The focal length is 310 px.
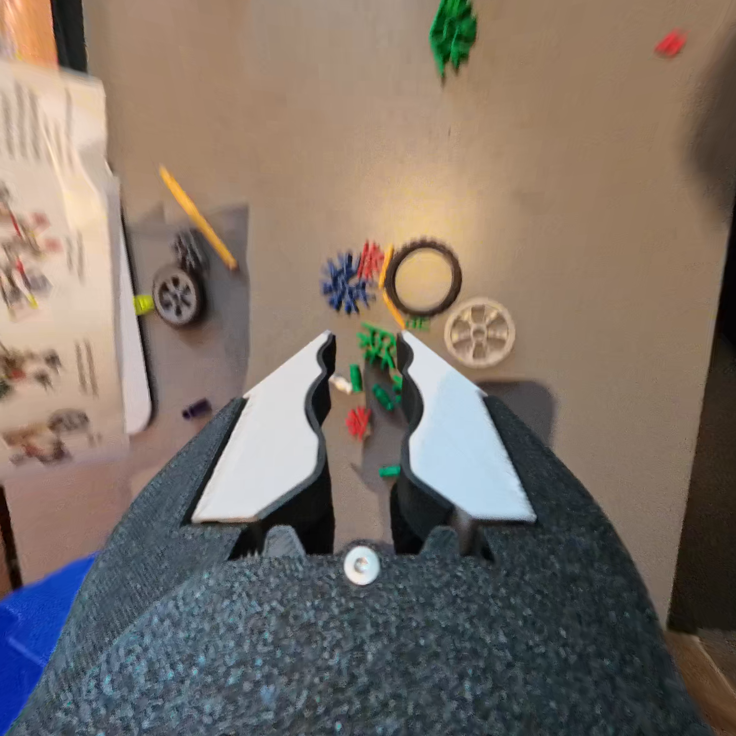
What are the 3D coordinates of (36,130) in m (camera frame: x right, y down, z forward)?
(-0.132, -0.095, 0.123)

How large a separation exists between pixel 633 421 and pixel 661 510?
0.052 meters

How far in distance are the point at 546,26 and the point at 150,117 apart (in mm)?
252

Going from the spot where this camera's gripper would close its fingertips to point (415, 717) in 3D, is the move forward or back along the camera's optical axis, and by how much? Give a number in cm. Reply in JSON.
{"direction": "back", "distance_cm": 11.4}

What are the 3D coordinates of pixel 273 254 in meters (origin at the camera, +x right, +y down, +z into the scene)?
(-0.064, -0.077, 0.209)

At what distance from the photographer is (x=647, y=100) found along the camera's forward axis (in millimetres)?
146

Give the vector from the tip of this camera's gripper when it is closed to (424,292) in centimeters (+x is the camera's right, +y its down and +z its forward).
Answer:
(3.4, -3.0, 3.5)

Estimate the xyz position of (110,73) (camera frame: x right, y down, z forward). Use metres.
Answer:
(-0.185, -0.212, 0.222)

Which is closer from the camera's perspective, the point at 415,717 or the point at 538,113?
the point at 415,717

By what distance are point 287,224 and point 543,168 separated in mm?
151

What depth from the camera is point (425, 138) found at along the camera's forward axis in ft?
0.572

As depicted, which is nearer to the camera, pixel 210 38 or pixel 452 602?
pixel 452 602

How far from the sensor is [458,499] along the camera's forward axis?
0.214 ft

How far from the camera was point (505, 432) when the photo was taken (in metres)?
0.082

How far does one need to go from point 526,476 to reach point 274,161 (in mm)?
226

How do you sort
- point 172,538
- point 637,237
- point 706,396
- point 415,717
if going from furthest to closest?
point 706,396 > point 637,237 > point 172,538 > point 415,717

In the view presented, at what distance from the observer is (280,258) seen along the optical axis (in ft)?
0.683

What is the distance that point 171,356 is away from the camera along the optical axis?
245 mm

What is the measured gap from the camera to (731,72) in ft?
0.450

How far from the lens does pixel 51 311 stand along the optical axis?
13.1cm

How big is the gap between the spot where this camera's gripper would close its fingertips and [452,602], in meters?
0.117

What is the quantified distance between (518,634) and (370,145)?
0.220m

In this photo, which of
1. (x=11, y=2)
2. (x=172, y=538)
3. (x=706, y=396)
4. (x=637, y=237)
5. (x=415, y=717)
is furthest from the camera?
(x=11, y=2)

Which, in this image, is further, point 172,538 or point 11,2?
point 11,2

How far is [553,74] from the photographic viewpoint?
0.154 m

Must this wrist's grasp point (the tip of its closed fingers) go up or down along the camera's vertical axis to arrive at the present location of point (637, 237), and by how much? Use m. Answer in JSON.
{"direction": "up", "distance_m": 0.050}

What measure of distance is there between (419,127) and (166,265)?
0.193 metres
